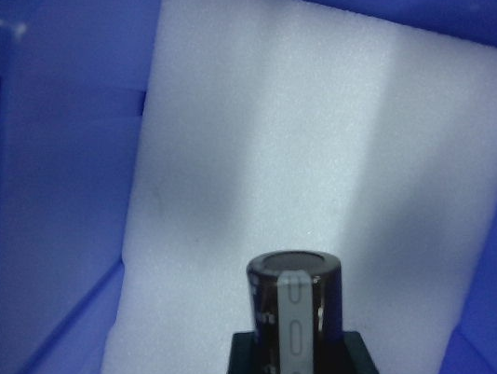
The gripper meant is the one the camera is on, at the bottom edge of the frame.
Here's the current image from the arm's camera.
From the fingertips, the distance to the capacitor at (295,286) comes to 0.042 metres.
